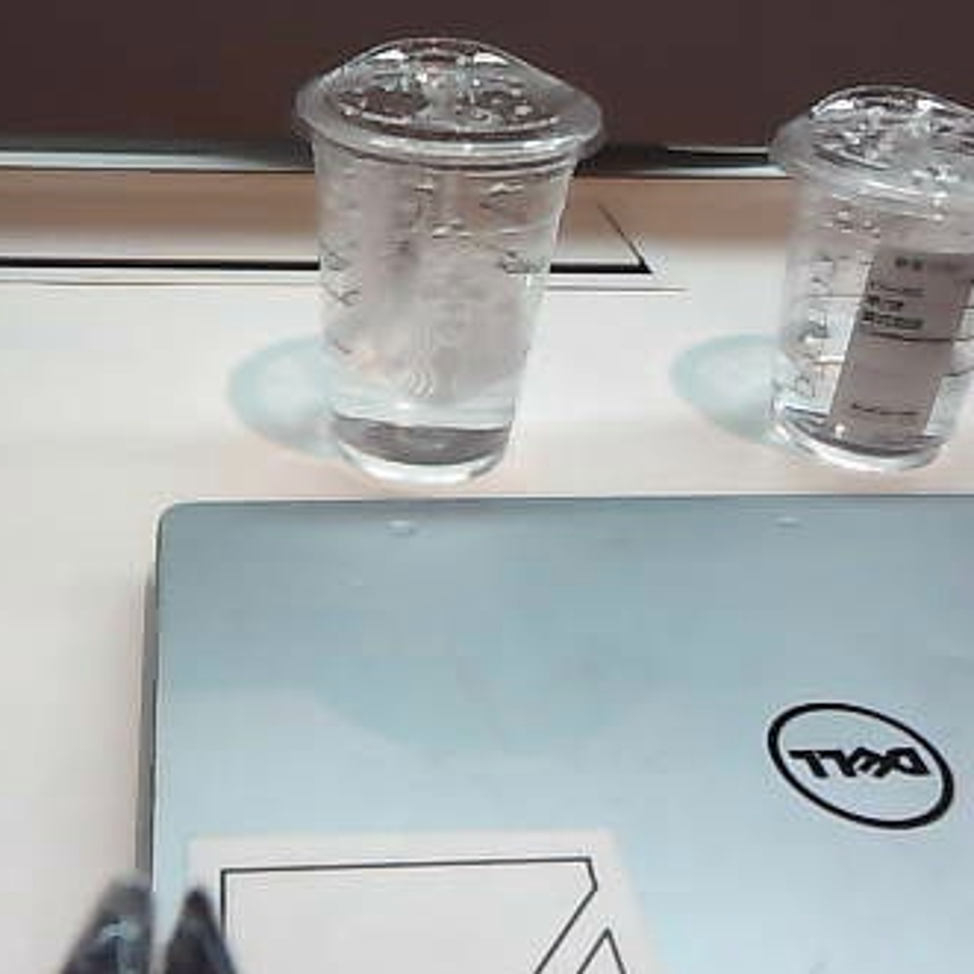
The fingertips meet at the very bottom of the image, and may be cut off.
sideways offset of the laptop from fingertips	right by 148 millimetres
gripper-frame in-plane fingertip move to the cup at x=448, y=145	right by 52 millimetres, down by 44 millimetres
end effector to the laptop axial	177 millimetres
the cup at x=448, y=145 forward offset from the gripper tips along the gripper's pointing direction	312 millimetres
